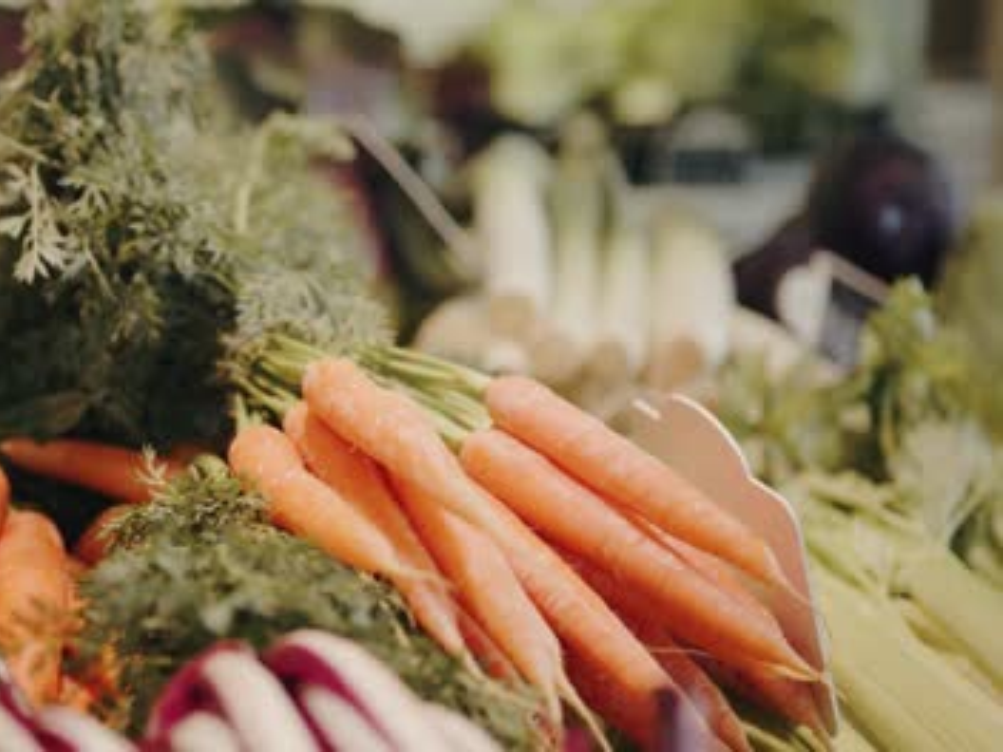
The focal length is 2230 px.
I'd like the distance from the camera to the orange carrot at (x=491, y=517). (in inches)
approximately 32.7in

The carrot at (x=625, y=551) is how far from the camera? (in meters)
approximately 0.850m

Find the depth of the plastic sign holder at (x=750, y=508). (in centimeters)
approximately 85.0cm

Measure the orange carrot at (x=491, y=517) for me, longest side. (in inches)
approximately 7.0in

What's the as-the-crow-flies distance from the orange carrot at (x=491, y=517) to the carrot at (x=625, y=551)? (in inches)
approximately 2.3in

